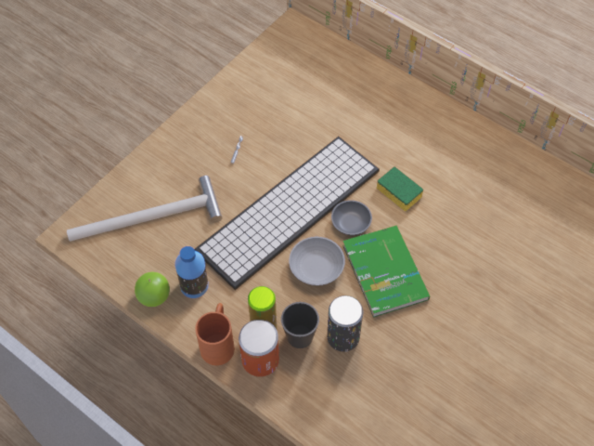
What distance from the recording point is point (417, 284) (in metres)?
1.813

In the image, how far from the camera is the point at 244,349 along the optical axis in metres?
1.641

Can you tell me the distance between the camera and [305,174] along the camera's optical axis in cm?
196.8

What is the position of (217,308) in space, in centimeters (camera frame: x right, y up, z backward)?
(-15.4, -16.4, -171.0)

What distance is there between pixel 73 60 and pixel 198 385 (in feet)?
4.423

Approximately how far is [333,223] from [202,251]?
28.4 cm

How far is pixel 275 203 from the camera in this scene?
1923 mm

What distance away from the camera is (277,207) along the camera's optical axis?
75.47 inches

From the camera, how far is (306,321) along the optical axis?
1.765 m

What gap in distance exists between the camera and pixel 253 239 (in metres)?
1.874

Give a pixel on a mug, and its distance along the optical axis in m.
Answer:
[214, 333], 1.765 m

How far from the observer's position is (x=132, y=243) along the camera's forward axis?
1.889 metres

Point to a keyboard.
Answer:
[286, 212]

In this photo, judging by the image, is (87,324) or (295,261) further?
(87,324)

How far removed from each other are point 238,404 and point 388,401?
88.8cm

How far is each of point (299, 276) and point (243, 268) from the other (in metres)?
0.118

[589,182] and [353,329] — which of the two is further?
[589,182]

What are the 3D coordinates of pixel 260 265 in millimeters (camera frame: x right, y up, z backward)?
(-77, -88, -1844)

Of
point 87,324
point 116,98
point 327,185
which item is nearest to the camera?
point 327,185
